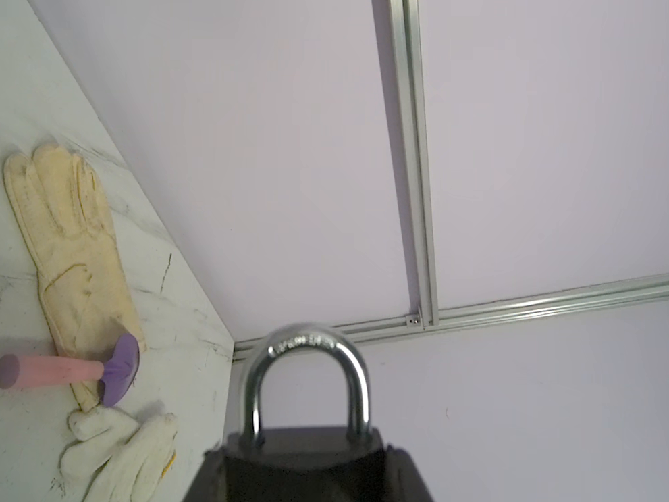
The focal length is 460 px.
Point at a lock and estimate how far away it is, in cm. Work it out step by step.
Position in the image: (305, 476)
Edge pixels: (225, 461), (385, 461)
Apparent size = 385 - 225 = 160 px
True size ~ 3.2 cm
Distance from the camera = focal length * true size / apparent size = 460 * 3.2 / 160 = 9.2 cm
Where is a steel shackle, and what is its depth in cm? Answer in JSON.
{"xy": [301, 336], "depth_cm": 9.4}
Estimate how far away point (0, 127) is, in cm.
41.3
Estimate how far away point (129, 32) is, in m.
0.523
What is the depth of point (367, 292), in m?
0.845
